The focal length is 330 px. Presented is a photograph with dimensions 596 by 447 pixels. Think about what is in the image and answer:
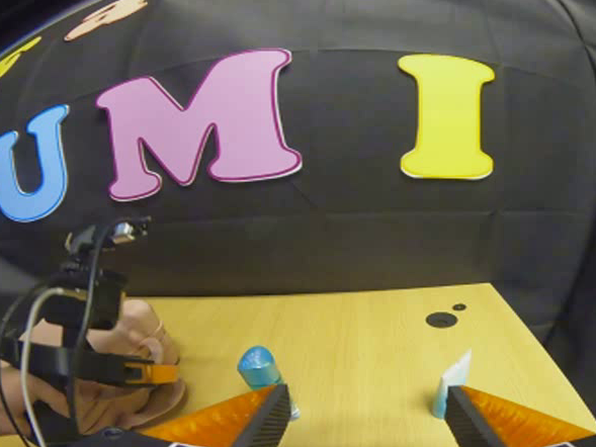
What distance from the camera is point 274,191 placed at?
538mm

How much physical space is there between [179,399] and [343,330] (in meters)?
0.290

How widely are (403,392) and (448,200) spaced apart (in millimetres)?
370

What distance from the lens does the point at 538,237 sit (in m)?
0.515

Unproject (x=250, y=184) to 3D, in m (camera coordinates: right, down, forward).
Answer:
(-0.081, -0.075, 0.536)

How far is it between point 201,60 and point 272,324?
53.9 cm

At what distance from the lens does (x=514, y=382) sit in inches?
11.32

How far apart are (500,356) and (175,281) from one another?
0.623 meters

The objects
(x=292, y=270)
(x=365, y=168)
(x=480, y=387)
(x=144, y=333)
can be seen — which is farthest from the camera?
(x=292, y=270)

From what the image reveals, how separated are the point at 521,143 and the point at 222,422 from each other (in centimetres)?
61.4

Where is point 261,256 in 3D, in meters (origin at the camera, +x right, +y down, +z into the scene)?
(-0.069, 0.068, 0.594)

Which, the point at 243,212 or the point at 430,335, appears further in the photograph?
the point at 243,212

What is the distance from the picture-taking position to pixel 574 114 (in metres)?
0.421

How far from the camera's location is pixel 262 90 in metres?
0.475

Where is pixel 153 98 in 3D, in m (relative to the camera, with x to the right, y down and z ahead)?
(-0.262, -0.255, 0.486)

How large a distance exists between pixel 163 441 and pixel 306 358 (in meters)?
0.394

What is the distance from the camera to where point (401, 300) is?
56.1 cm

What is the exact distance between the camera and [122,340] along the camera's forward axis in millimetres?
373

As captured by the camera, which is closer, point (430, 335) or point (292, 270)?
point (430, 335)

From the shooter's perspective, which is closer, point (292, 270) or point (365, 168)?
point (365, 168)

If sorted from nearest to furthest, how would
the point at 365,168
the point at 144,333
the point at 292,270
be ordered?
the point at 144,333 → the point at 365,168 → the point at 292,270

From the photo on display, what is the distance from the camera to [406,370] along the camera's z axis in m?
0.365

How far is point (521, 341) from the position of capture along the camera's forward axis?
36.5cm
